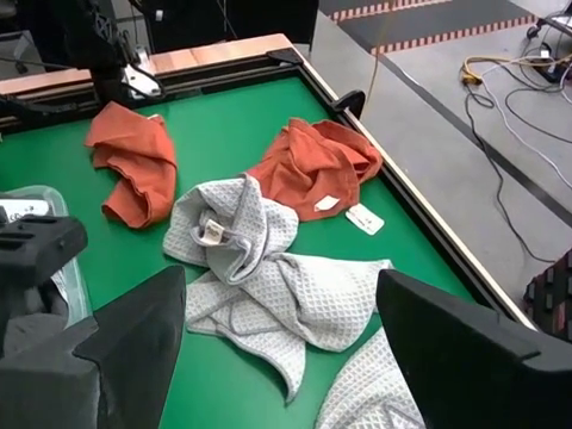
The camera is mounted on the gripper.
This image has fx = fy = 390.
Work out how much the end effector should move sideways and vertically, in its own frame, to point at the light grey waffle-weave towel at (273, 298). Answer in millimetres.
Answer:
right by 18 millimeters, down by 191 millimeters
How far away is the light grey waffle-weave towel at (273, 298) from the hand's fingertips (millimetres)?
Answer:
350 millimeters
